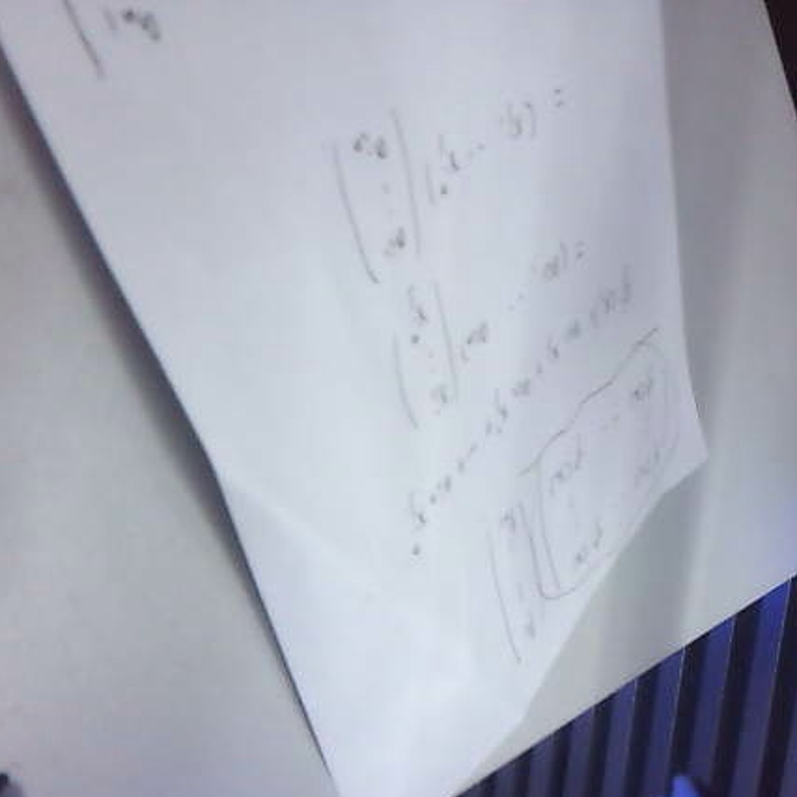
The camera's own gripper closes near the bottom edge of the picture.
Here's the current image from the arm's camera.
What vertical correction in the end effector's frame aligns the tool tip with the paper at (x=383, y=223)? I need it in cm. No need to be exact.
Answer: up: 3 centimeters
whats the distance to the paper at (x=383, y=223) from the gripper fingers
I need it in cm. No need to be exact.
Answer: 12 centimeters
